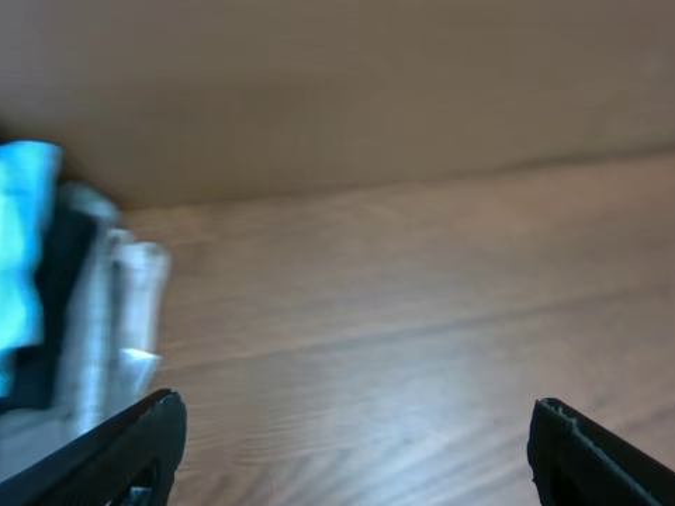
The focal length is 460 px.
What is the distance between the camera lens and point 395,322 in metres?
0.42

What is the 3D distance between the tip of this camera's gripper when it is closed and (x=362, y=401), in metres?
0.30

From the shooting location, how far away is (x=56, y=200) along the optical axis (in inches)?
13.18

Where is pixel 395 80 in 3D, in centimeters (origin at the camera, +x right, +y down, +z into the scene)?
(4.7, -13.7, 36.0)

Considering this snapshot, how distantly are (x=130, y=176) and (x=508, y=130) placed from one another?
0.36m

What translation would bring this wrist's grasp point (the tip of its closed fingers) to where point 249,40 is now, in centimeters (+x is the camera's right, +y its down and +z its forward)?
(-6.2, -17.5, 21.0)

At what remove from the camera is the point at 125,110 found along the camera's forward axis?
1.119 feet

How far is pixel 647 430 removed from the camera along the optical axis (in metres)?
0.38

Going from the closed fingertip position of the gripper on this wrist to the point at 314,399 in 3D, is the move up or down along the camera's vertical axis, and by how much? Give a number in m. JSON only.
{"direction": "down", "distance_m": 0.089}

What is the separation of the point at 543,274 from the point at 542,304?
0.108 feet

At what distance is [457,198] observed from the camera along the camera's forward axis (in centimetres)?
48.8

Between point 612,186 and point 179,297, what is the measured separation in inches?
18.98

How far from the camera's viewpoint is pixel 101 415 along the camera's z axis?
305mm

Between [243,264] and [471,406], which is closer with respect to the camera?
[471,406]

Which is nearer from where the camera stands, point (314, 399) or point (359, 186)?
point (314, 399)

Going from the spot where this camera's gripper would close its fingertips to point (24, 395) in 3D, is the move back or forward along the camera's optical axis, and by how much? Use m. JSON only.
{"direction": "forward", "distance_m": 0.186}

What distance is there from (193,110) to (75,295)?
0.16 meters

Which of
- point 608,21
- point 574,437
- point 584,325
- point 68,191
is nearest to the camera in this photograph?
point 574,437

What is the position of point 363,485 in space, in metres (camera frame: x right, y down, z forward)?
(0.021, 0.182, 0.354)

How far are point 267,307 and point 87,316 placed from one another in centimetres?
14.6

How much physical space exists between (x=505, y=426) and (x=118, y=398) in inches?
11.91

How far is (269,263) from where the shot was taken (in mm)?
443

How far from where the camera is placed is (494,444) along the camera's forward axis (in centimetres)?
37.1

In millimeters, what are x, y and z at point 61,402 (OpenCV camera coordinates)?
(-172, 94, 291)

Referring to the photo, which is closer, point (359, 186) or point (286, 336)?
point (286, 336)

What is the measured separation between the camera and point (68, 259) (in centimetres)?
32.6

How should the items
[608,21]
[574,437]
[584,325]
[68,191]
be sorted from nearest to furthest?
[574,437] < [608,21] < [68,191] < [584,325]
